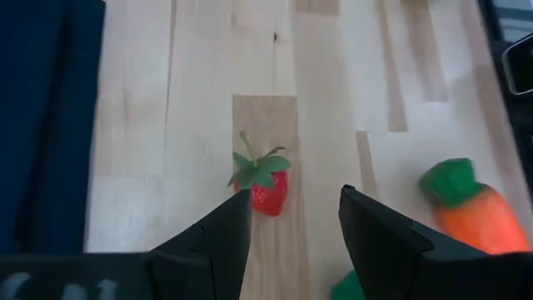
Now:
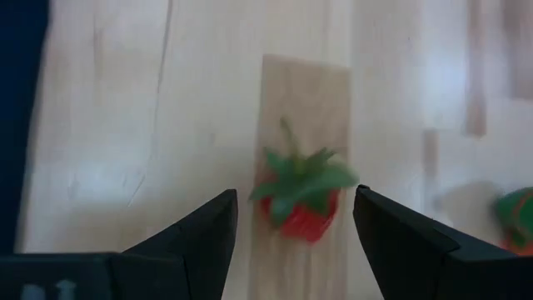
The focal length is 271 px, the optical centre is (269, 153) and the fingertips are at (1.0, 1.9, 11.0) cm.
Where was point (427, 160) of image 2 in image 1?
[361, 152]
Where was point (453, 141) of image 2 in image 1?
[381, 137]
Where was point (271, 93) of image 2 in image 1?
[240, 118]
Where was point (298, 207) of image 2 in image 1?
[259, 189]
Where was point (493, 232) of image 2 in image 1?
[422, 202]
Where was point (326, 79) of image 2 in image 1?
[279, 105]
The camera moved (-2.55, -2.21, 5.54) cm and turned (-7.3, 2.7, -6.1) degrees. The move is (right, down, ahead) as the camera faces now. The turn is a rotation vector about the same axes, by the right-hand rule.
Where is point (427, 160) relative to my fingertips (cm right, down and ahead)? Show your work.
In image 1: (361, 152)
Lens distortion: small
Without the rotation = (361, 152) rotated by (7.3, -2.7, 6.1) degrees = (349, 127)
Shift in x = 349 - 427 = -78 px
Pixels from centre = 349 - 269 = 80 px
Depth = (focal length * move right - pixels from centre * move ahead) / shift = (271 * (-2.55) - 80 * 5.54) / (-78) = (-691.05 - 443.2) / (-78) = -1134.25 / (-78) = 14.5 cm
Right of the camera = (x - centre x) * depth / focal length = (427 - 269) * 14.5 / 271 = 8.5 cm
Down from the camera = (y - centre y) * depth / focal length = (160 - 153) * 14.5 / 271 = 0.4 cm
From the fingertips = (right, down, depth) - fingertips = (8.5, 0.4, 14.5) - (1.0, 1.9, 11.0) = (7.5, -1.5, 3.5) cm
Between the fingers? no
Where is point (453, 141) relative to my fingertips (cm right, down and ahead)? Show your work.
In image 1: (381, 137)
Lens distortion: small
Without the rotation = (381, 137) rotated by (7.3, -2.7, 6.1) degrees = (371, 114)
Shift in x = 371 - 453 = -82 px
Pixels from centre = 371 - 269 = 102 px
Depth = (focal length * move right - pixels from centre * move ahead) / shift = (271 * (-2.55) - 102 * 5.54) / (-82) = (-691.05 - 565.08) / (-82) = -1256.13 / (-82) = 15.3 cm
Right of the camera = (x - centre x) * depth / focal length = (453 - 269) * 15.3 / 271 = 10.4 cm
Down from the camera = (y - centre y) * depth / focal length = (141 - 153) * 15.3 / 271 = -0.7 cm
From the fingertips = (right, down, depth) - fingertips = (10.4, -0.7, 15.3) - (1.0, 1.9, 11.0) = (9.4, -2.6, 4.3) cm
Between the fingers? no
